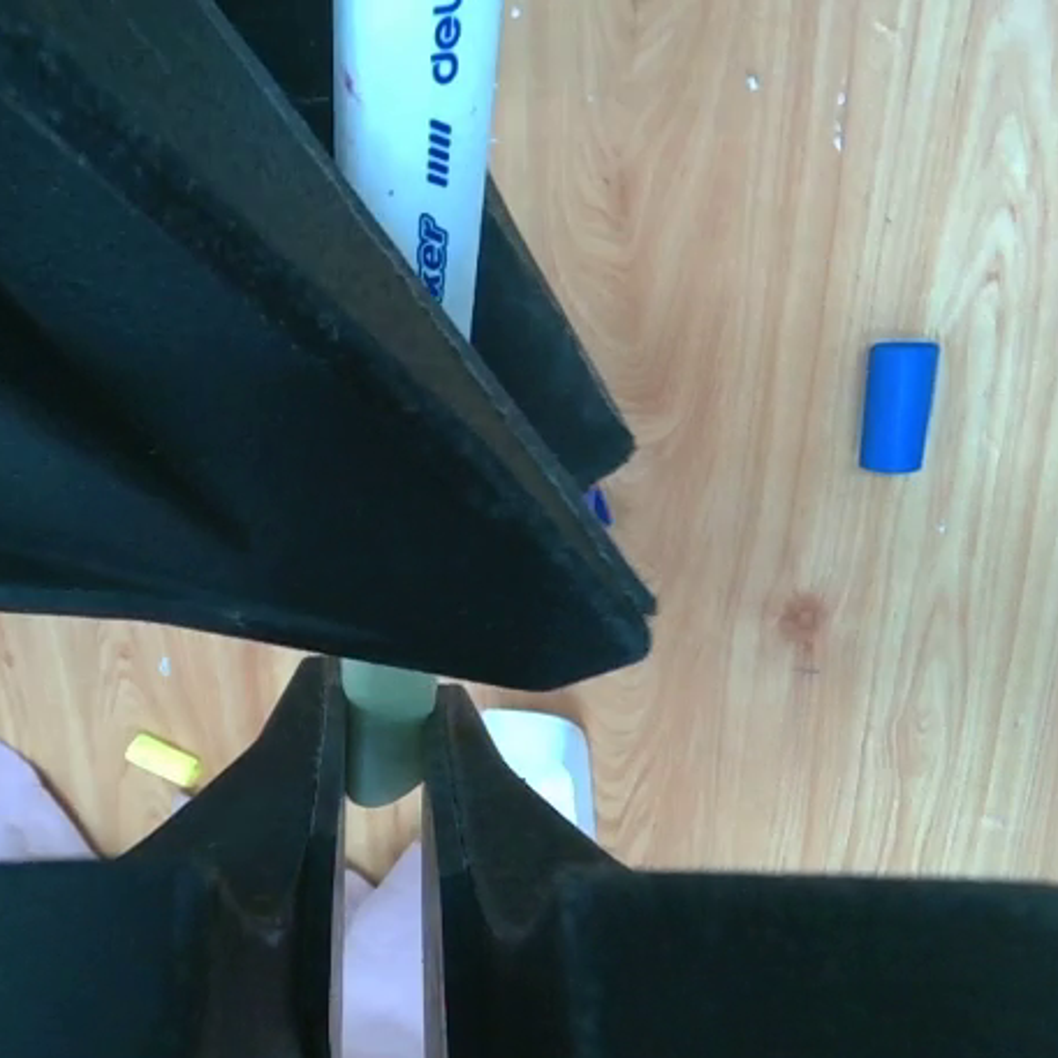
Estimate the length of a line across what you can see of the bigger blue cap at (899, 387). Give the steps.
True span ≈ 3.2 cm
Endpoints: (887, 473), (906, 340)
Span in the image = √((906 − 887)² + (473 − 340)²) = 134 px
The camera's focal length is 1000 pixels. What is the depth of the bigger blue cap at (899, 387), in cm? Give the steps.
Depth = focal length × true span ÷ span in the image = 1000 × 3.2 ÷ 134 = 23.9 cm
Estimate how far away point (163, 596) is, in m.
0.087
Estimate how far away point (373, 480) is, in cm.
7.8
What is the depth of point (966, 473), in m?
0.252
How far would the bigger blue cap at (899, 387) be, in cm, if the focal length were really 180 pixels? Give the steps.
Depth = focal length × true span ÷ span in the image = 180 × 3.2 ÷ 134 = 4.3 cm
